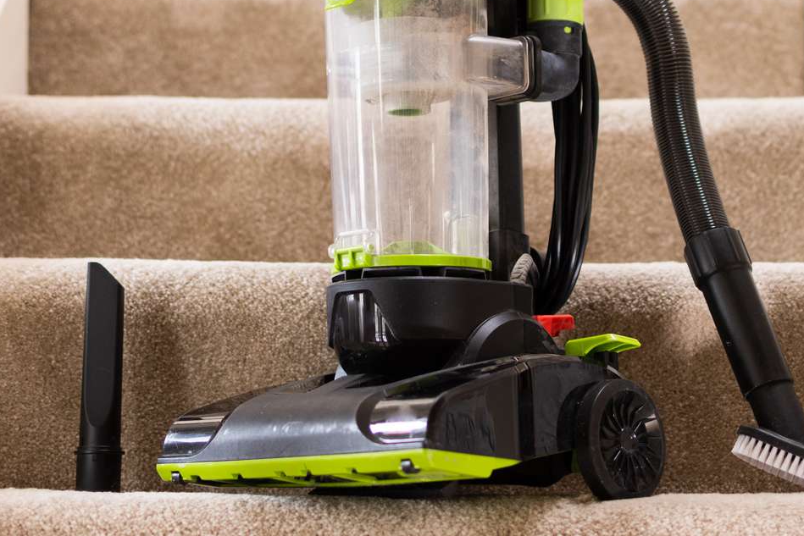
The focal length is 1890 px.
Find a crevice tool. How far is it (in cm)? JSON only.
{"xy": [100, 385], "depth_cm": 157.6}
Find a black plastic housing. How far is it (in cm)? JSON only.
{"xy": [429, 403], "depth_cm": 133.0}
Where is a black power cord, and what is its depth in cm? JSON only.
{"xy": [569, 187], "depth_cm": 159.4}
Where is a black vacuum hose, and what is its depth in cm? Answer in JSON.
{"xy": [690, 178], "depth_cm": 159.1}
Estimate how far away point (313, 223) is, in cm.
188.4
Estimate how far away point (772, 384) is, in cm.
153.3
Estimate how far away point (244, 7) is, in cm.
213.4
